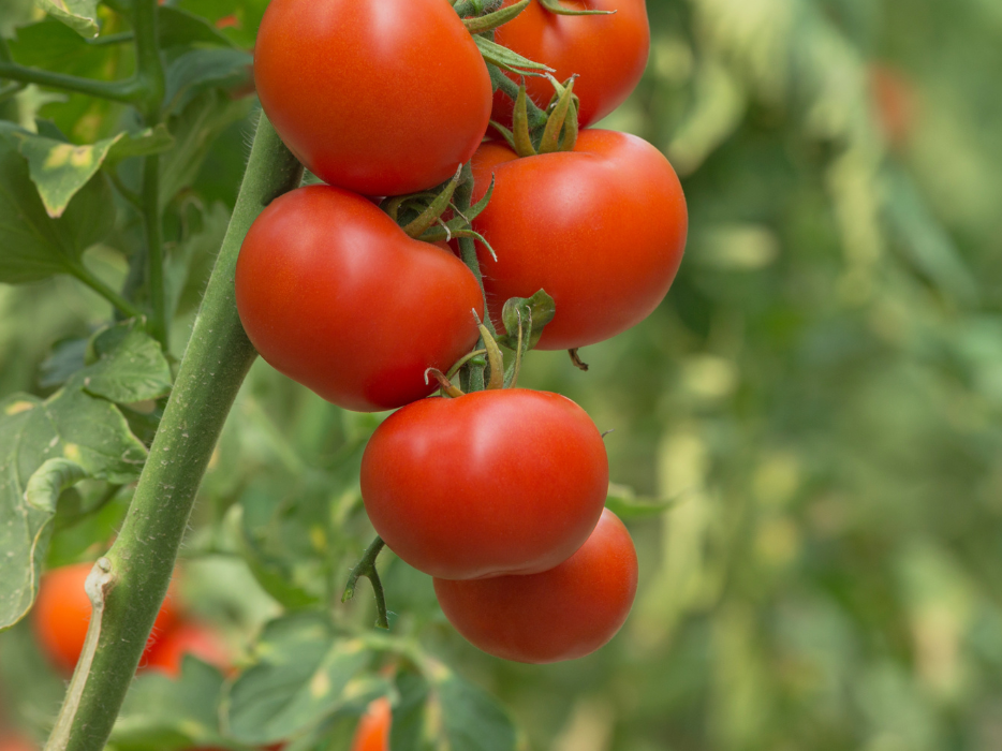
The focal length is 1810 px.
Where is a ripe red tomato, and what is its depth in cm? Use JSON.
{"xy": [539, 26], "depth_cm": 51.0}
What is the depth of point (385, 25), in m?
0.463
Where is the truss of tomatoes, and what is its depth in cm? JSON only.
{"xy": [450, 209], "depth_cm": 50.1}
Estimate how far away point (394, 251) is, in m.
0.476
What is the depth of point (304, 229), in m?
0.469
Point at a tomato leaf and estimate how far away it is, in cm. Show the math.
Pixel: (80, 160)
Opposite edges: (29, 173), (172, 137)
Apparent size = √((172 − 29)² + (173 − 137)²) = 147 px
Actual size ≈ 4.5 cm
Depth = focal length × actual size / apparent size = 1810 × 4.5 / 147 = 55.4 cm
